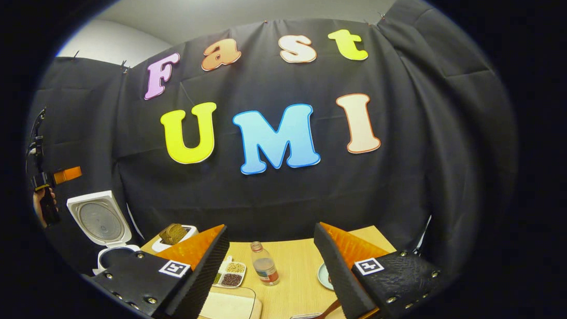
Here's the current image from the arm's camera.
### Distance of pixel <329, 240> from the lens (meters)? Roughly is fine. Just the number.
0.11

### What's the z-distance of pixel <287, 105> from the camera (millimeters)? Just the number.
744

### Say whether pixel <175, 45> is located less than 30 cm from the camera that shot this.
no

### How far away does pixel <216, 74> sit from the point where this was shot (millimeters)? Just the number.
730

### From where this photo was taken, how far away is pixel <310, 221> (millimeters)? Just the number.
764

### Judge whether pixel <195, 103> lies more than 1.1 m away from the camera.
no

